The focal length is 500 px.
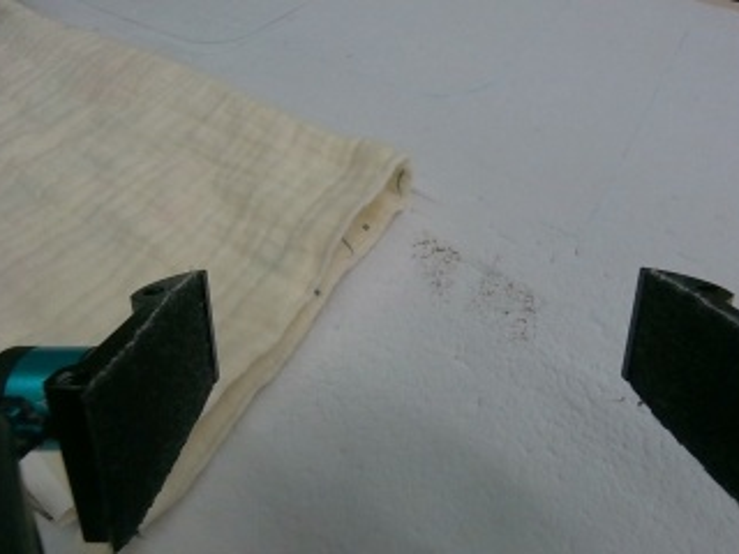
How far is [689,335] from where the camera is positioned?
7.9 cm

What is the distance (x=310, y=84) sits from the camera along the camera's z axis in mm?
249

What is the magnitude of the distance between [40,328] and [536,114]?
0.22 metres

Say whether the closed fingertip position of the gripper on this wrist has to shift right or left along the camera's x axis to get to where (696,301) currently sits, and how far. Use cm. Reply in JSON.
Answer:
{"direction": "right", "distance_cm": 4.2}

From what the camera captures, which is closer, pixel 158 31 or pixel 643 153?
pixel 643 153

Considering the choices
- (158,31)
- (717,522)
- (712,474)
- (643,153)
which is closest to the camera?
(712,474)

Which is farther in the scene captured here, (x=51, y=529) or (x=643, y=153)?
(x=643, y=153)

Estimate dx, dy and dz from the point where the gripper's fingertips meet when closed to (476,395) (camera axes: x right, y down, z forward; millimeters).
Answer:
(23, 28, 31)

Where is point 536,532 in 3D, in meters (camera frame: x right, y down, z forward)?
(0.041, 0.062, 0.121)

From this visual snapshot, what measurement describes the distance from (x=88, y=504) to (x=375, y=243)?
13.0 centimetres

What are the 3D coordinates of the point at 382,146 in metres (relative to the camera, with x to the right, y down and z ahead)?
(0.005, -0.053, 0.203)

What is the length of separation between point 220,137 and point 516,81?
148 millimetres

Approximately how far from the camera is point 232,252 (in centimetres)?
17.7

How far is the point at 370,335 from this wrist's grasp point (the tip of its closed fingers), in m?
0.05

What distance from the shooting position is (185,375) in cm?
8.6

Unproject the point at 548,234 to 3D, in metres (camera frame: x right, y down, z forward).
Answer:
(0.066, -0.016, 0.185)

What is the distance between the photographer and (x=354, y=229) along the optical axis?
0.19 metres

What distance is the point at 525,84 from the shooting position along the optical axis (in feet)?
0.83

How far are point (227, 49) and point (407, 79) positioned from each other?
100mm

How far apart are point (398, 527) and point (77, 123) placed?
0.712 feet

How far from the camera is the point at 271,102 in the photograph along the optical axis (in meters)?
0.24

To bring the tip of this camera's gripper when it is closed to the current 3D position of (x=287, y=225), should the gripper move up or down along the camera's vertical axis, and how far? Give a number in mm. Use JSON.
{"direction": "up", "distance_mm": 26}

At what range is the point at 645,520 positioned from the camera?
123 millimetres

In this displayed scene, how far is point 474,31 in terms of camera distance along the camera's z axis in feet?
0.95

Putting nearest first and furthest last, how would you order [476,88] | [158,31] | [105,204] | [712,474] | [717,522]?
[712,474]
[717,522]
[105,204]
[476,88]
[158,31]

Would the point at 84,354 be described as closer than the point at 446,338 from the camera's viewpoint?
Yes

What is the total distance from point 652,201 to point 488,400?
115 millimetres
